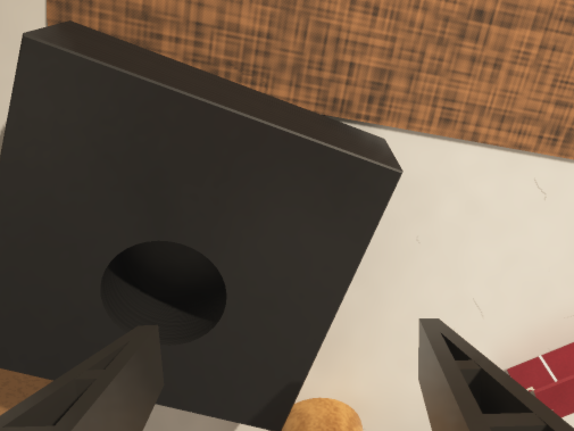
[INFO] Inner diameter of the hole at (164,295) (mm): 35 millimetres
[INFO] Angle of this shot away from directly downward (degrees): 25°
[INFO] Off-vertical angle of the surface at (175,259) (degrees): 90°
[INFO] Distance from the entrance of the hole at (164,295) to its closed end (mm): 23 millimetres
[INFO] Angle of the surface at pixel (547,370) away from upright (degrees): 0°
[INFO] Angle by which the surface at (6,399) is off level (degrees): 12°
